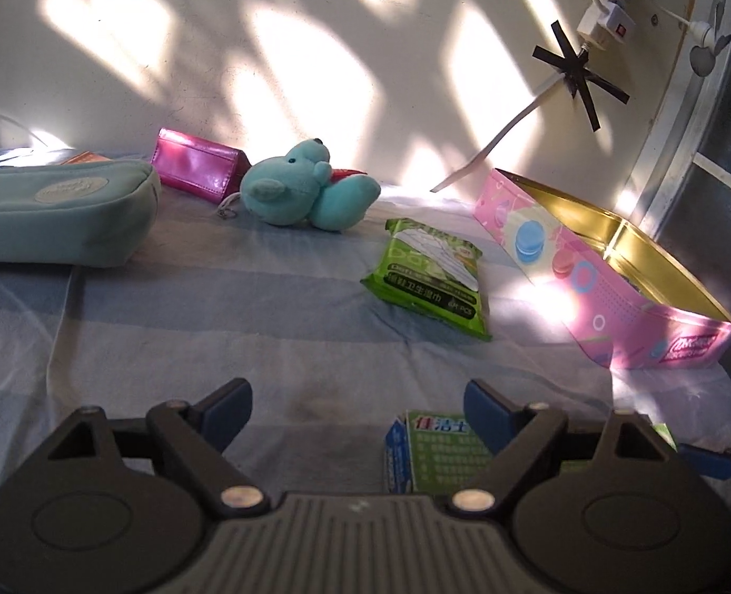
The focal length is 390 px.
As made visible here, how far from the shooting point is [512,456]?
2.90 inches

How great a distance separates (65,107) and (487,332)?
1.662 feet

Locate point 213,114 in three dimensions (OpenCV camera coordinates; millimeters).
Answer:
(-175, -210, 394)

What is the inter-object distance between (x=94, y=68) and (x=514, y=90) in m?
0.538

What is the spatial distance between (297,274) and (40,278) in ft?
0.586

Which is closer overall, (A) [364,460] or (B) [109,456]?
(B) [109,456]

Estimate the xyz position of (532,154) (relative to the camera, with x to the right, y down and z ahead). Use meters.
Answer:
(0.257, -0.218, 0.535)

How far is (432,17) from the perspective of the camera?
0.377 metres

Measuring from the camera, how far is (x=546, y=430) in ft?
0.274

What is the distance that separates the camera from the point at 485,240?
43.9cm

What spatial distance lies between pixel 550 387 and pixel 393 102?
372 millimetres

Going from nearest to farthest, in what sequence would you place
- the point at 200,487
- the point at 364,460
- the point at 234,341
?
1. the point at 200,487
2. the point at 364,460
3. the point at 234,341

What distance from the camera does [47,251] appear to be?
0.555 feet

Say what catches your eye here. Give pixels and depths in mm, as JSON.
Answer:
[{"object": "wipes pack", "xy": [430, 275], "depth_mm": 270}, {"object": "bed sheet", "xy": [209, 323], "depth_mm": 208}, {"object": "pink tin", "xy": [599, 291], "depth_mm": 290}]

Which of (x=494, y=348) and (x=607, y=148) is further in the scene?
(x=607, y=148)

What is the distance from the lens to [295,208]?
0.970 feet

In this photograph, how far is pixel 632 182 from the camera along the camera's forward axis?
0.608m

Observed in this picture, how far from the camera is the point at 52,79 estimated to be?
11.53 inches
